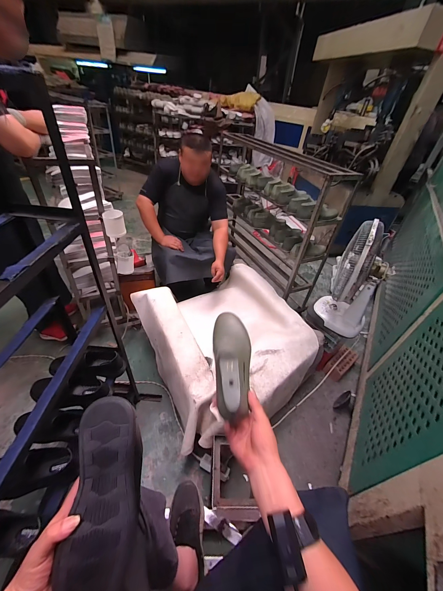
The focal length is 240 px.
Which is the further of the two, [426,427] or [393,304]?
[393,304]

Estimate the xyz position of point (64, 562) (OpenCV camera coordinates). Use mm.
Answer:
(-212, 360, 324)

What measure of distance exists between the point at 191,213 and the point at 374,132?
183.2 centimetres

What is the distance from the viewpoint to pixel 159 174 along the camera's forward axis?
145.0cm

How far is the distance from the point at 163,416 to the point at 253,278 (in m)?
0.98

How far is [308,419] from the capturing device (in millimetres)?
1296

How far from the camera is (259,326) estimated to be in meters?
1.33

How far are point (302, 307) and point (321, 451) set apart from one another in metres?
0.97

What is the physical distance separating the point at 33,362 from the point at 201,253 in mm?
1148

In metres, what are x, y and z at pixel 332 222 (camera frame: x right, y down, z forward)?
(0.643, -0.421, 1.388)

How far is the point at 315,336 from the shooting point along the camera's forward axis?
1.29 metres

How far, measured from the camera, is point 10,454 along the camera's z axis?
49.3cm

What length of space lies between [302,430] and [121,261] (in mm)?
1316

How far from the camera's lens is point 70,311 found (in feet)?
5.21

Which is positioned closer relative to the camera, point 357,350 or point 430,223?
point 430,223

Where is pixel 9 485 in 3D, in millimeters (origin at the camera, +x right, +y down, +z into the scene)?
(-533, 479, 606)

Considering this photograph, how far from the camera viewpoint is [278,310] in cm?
141.8

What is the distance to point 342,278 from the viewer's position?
46.75 inches

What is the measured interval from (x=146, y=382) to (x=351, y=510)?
104.0 centimetres

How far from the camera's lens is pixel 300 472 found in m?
1.17

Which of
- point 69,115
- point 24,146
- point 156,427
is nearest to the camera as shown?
point 24,146

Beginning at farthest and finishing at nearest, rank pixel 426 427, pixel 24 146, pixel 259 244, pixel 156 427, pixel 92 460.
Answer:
pixel 259 244 → pixel 156 427 → pixel 24 146 → pixel 426 427 → pixel 92 460

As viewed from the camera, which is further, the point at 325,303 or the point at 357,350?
the point at 357,350
